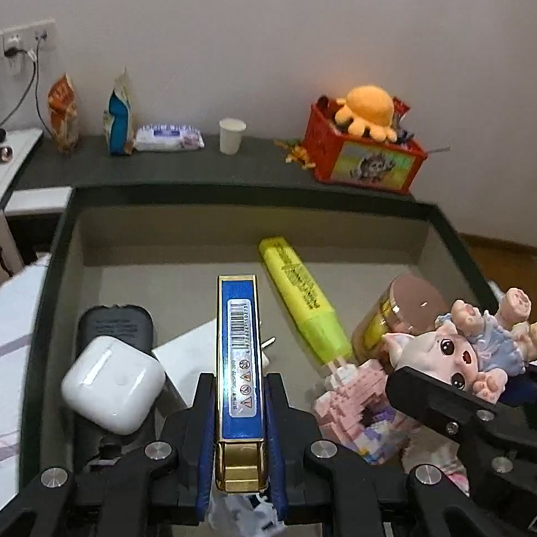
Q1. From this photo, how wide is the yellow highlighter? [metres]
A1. Roughly 0.025m.

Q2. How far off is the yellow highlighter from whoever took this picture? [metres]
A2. Roughly 0.207m.

